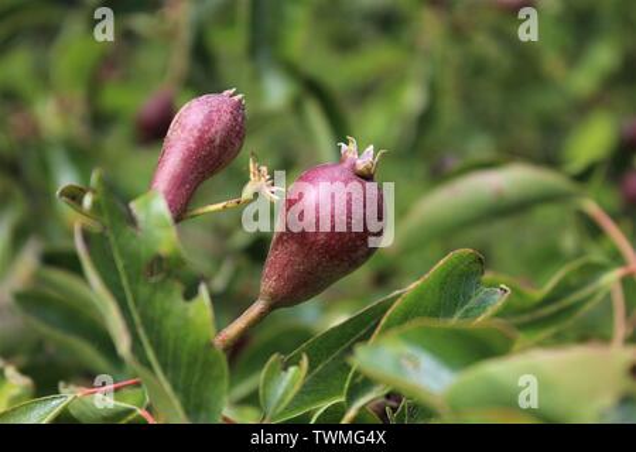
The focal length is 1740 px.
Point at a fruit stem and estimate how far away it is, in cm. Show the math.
Location: (216, 208)
Endpoints: (181, 216), (252, 198)
Size in pixels = √((252 − 181)² + (216 − 198)²) = 73 px
Physical size ≈ 1.3 cm
Depth = focal length × physical size ÷ size in pixels = 1740 × 1.3 ÷ 73 = 31.0 cm
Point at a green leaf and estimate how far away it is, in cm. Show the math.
Location: (154, 307)
Endpoints: (98, 174), (202, 420)
Size in pixels = √((202 − 98)² + (420 − 174)²) = 267 px
Physical size ≈ 4.8 cm
Depth = focal length × physical size ÷ size in pixels = 1740 × 4.8 ÷ 267 = 31.3 cm
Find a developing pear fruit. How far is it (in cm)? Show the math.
Location: (318, 236)
Endpoints: (226, 348), (379, 153)
Size in pixels = √((379 − 226)² + (348 − 153)²) = 248 px
Physical size ≈ 4.3 cm
Depth = focal length × physical size ÷ size in pixels = 1740 × 4.3 ÷ 248 = 30.2 cm
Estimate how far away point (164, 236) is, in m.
0.30
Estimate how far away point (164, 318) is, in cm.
31.4
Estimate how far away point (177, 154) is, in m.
0.32
